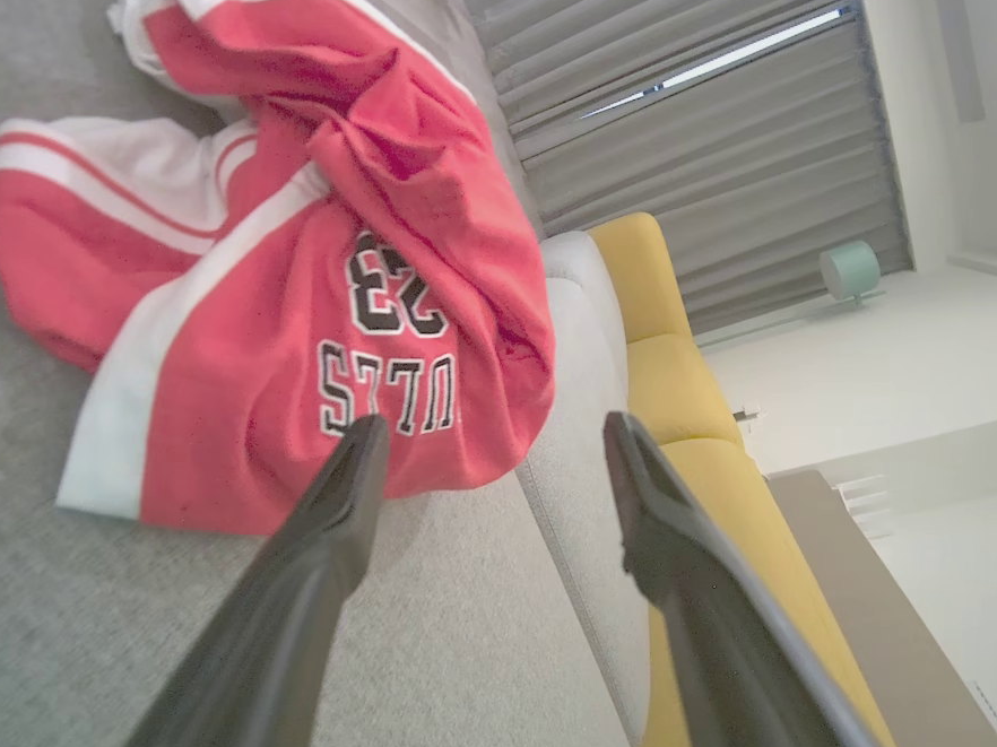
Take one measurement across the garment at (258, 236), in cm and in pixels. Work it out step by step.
Physical span ≈ 14.3 cm
Edge pixels: (8, 302), (502, 172)
Span in the image = √((502 - 8)² + (302 - 172)²) = 511 px
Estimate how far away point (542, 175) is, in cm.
345.1
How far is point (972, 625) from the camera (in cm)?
140.5
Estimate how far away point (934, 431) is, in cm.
177.4
